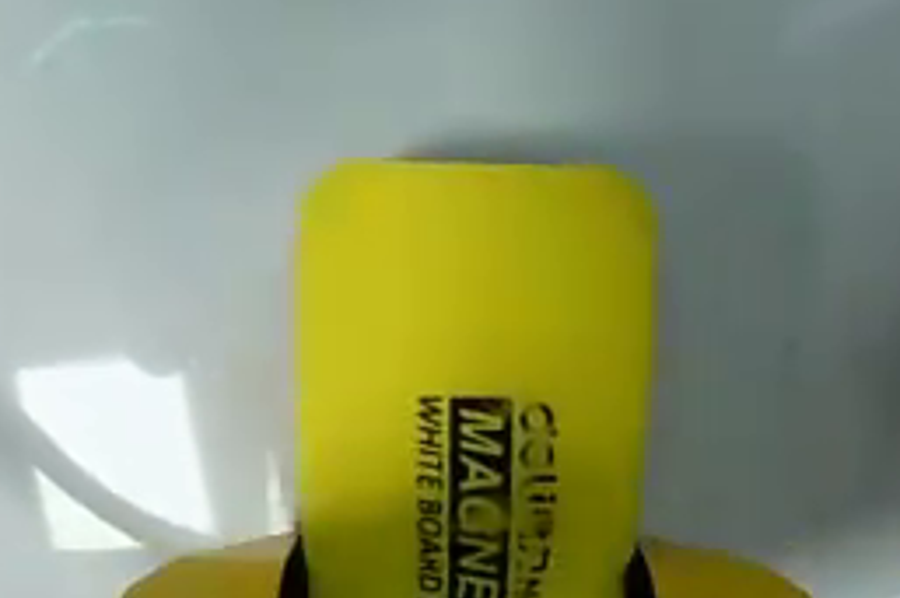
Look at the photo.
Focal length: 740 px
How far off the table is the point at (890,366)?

It's 0.0cm up.

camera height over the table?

The camera is at 12.6cm.

